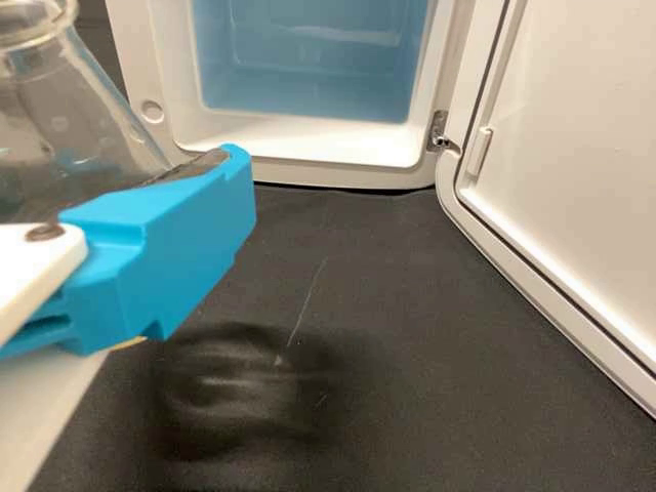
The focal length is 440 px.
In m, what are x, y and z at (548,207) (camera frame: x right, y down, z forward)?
(0.132, -0.022, 0.270)

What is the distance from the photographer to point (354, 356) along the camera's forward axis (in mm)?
257

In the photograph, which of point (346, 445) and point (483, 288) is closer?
point (346, 445)

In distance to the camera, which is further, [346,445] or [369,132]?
[369,132]

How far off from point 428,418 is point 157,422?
0.437 feet

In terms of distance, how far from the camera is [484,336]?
282 millimetres

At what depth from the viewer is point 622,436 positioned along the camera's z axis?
23.2 cm

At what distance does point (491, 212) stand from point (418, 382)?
13.9cm

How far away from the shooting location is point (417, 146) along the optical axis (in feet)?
1.278

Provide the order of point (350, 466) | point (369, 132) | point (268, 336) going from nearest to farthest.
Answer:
point (350, 466)
point (268, 336)
point (369, 132)

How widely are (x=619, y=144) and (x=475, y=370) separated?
0.141m

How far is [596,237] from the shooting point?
24.1 cm

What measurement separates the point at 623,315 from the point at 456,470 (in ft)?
0.383

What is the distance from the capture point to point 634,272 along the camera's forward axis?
8.76 inches

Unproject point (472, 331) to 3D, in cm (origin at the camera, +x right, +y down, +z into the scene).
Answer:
(9.1, 5.6, 28.5)

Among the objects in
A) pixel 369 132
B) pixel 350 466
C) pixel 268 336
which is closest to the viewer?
pixel 350 466

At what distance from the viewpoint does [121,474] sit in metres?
0.194

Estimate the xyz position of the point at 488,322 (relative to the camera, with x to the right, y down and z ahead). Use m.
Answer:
(0.104, 0.051, 0.293)

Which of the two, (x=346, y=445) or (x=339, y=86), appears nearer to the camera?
(x=346, y=445)

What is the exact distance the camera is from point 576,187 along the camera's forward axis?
0.250 m

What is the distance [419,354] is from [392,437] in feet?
0.192

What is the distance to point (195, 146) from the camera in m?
0.390

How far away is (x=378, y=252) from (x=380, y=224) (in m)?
0.039
